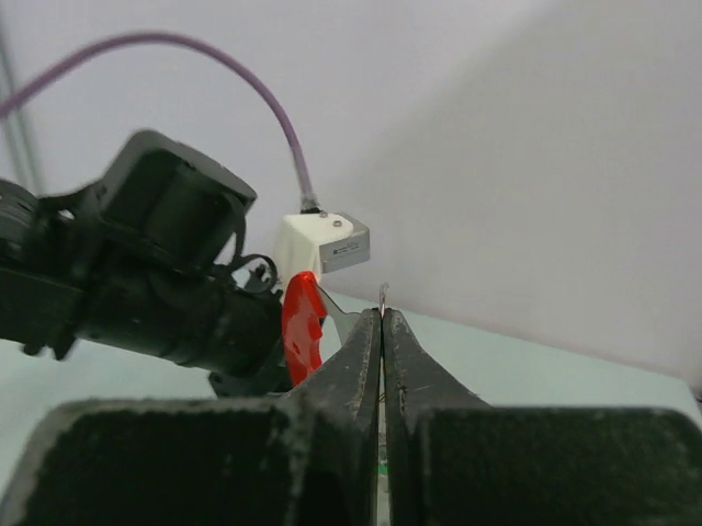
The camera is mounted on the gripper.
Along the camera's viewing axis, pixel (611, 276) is 64.0 cm out.
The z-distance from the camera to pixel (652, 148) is 55.4 cm.
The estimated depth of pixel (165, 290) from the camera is 26.9 cm.
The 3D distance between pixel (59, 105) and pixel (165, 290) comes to 70.9 cm.
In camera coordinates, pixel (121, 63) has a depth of 73.4 cm.
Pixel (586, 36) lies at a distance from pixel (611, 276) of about 31.9 cm.
